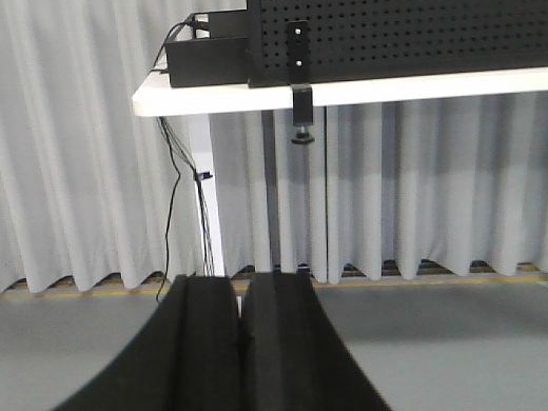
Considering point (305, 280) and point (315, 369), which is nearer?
point (315, 369)

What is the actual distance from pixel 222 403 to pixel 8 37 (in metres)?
1.642

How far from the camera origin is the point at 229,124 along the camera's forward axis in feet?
5.098

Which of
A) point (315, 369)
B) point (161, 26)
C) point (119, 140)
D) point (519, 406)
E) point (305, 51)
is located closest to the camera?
point (315, 369)

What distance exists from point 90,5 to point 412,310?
50.90 inches

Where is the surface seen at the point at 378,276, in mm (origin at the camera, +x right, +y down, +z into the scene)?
(342, 233, 1749)

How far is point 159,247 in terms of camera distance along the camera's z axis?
173.5cm

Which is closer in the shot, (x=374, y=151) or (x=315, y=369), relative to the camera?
(x=315, y=369)

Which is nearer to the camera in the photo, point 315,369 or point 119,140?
point 315,369

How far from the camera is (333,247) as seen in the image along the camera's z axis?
66.24 inches

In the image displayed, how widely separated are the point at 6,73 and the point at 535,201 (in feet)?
5.446

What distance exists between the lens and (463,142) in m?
1.558

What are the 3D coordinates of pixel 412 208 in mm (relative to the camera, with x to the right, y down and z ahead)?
(425, 7, 1638)

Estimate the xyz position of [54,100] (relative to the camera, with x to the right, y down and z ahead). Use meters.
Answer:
(-0.656, -0.313, 1.505)

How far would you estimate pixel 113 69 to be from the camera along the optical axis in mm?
1484

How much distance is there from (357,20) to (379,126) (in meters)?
0.795

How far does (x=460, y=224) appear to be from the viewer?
1.682 meters

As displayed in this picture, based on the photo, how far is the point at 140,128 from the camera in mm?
1530

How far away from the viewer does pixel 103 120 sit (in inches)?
59.27

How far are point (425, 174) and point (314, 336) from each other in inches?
62.61

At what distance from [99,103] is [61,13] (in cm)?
26.9

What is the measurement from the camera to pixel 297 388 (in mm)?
80

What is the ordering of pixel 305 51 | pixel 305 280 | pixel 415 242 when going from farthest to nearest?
1. pixel 415 242
2. pixel 305 51
3. pixel 305 280
